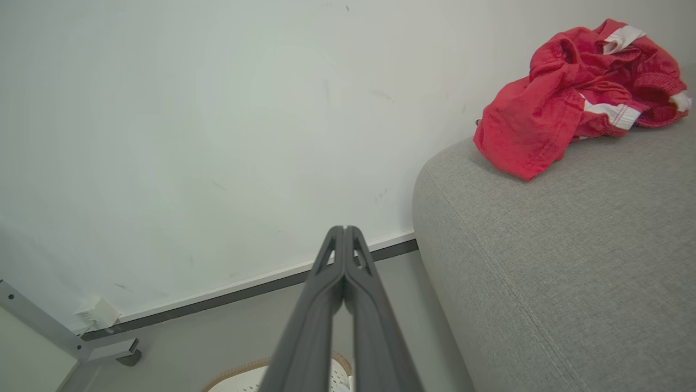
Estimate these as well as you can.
Find the distance between the grey woven seat @ (570, 261) and the point at (228, 171). In meters, please. Roughly is fine. Answer in a sentence.
The 3D distance between the grey woven seat @ (570, 261) and the point at (228, 171) comes to 0.64 m.

Tell me: the point at (265, 334) or the grey woven seat @ (570, 261), which is nearer the camera? Answer in a sentence.
Of the point at (265, 334) and the grey woven seat @ (570, 261), the one in front from the camera's view is the grey woven seat @ (570, 261).

How far from the camera would you say the point at (143, 207) is in meters? Roughly is fine. Answer in a sentence.
In camera coordinates, the point at (143, 207) has a depth of 0.67 m.

distance camera the point at (87, 214)
In meters, please. Roughly is fine. Tell me briefly.
The scene depth at the point at (87, 214) is 0.67 m.

Estimate depth: the point at (414, 92). In meters, please. Roughly is fine. Answer in a sentence.
The point at (414, 92) appears at a camera distance of 0.55 m.

